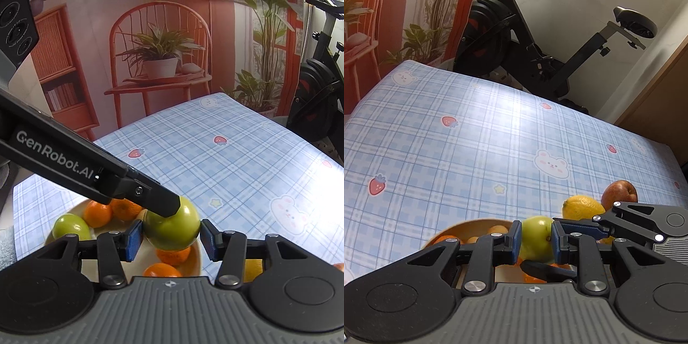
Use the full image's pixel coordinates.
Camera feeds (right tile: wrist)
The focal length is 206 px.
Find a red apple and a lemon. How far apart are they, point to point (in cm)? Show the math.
Red apple: at (620, 193), depth: about 29.9 cm
Lemon: at (583, 207), depth: about 25.9 cm
Gap in the image plane: about 7.2 cm
Depth gap = 29.9 - 25.9 = 4.0 cm
Total distance = sqrt(gap in the image plane^2 + depth gap^2) = sqrt(7.2^2 + 4.0^2) = 8.2 cm
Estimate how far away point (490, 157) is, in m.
0.31
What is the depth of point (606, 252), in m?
0.09
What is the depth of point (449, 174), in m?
0.26
